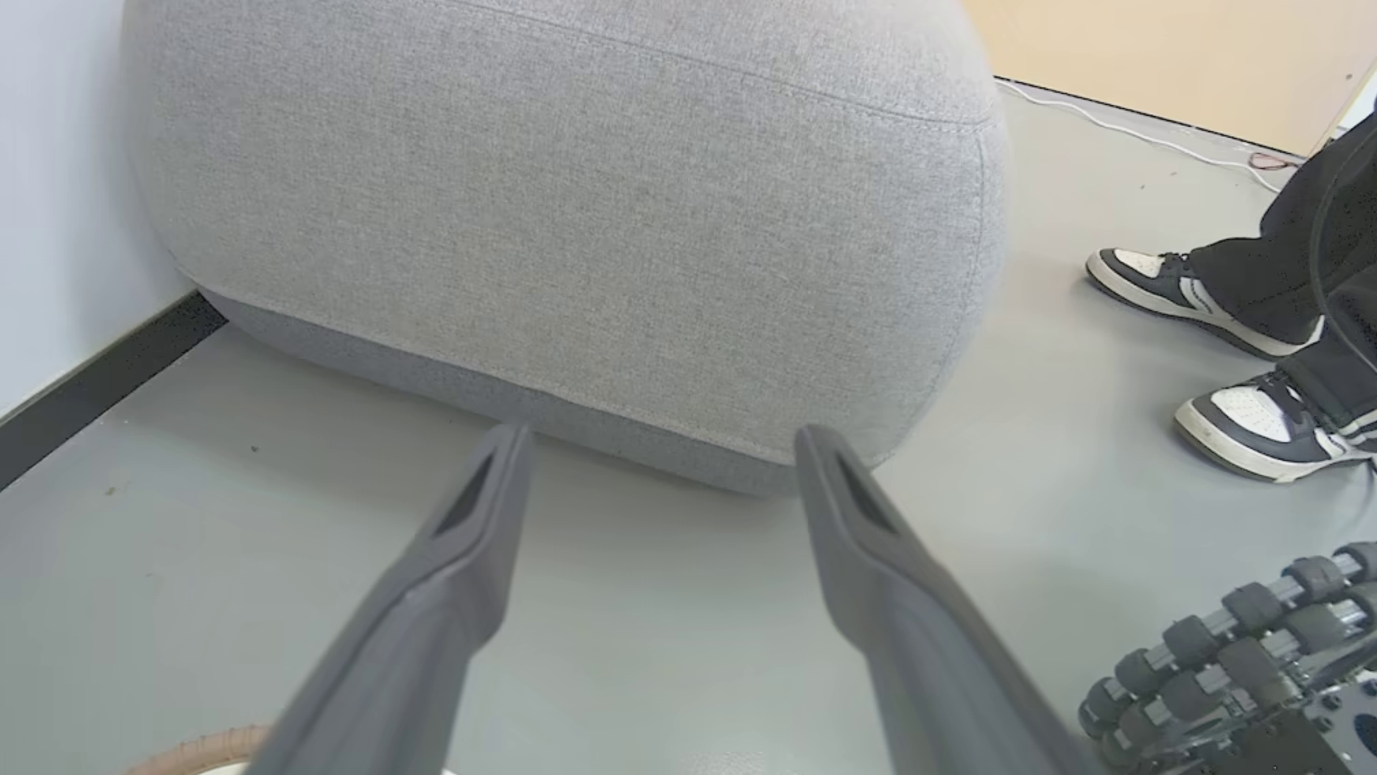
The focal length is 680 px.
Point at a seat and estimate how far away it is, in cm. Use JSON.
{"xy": [568, 150], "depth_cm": 32.8}
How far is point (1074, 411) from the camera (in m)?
0.685
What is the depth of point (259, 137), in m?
0.367
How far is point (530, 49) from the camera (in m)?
0.320
